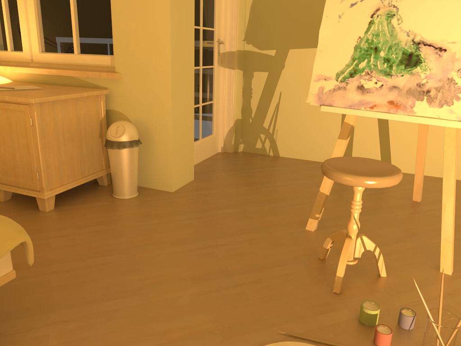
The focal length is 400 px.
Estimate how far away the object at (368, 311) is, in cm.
160.0
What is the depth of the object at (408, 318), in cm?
158.6
